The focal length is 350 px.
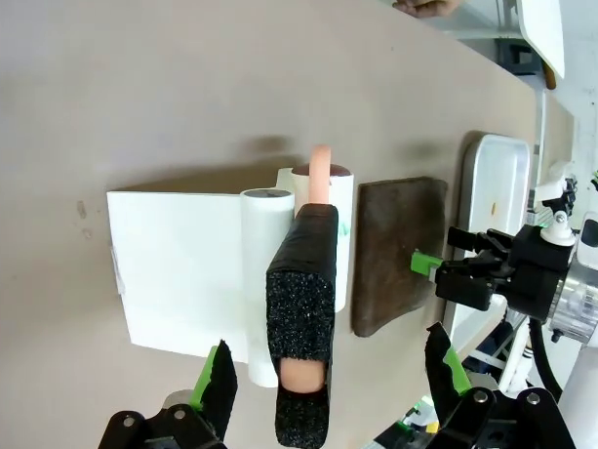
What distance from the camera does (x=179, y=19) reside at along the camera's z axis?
188 mm

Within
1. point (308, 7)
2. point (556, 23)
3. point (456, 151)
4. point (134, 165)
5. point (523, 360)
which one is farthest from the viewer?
point (523, 360)

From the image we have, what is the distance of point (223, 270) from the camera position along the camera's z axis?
18.5cm

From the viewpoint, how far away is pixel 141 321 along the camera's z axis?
20.5cm

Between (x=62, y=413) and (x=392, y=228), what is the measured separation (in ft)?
1.112

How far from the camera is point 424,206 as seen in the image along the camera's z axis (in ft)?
1.262

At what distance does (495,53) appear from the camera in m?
2.634

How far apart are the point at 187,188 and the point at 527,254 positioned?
313 millimetres

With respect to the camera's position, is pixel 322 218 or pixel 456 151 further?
pixel 456 151

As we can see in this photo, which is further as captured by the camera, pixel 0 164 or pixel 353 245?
pixel 353 245

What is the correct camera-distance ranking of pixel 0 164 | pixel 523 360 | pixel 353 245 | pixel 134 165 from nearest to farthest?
pixel 0 164
pixel 134 165
pixel 353 245
pixel 523 360

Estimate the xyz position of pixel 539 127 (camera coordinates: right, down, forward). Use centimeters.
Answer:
(114.3, -46.7, 136.6)

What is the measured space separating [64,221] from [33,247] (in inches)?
1.00

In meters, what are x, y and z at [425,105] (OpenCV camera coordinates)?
(0.144, -0.135, 0.370)

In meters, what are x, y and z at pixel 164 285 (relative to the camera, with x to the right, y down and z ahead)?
(-0.079, 0.035, 0.195)

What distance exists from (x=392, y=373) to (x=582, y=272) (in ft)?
0.990

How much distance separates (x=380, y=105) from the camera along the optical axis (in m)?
0.322

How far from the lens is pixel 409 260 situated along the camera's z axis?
39.0 centimetres

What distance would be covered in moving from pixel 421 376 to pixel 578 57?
11.646 ft

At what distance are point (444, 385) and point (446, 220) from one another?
0.386m

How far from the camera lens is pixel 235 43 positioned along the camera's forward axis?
21.7 centimetres

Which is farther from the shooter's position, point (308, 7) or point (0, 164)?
point (308, 7)

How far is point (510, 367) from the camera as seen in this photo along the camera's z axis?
170.5 centimetres
